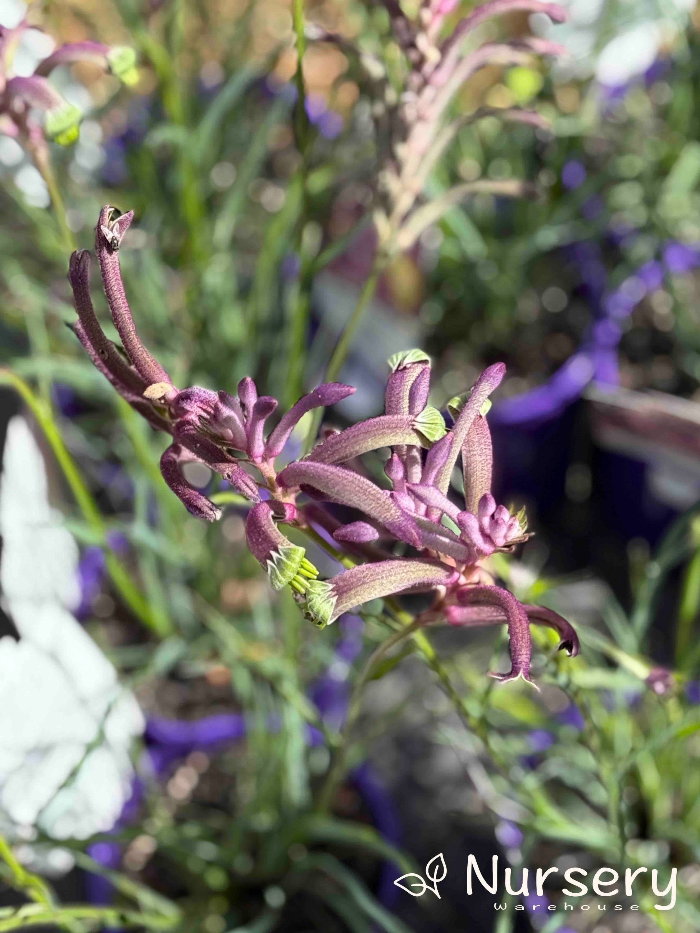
The longest side of the velvety flower tube near column 118, row 293 is approximately four centimetres.
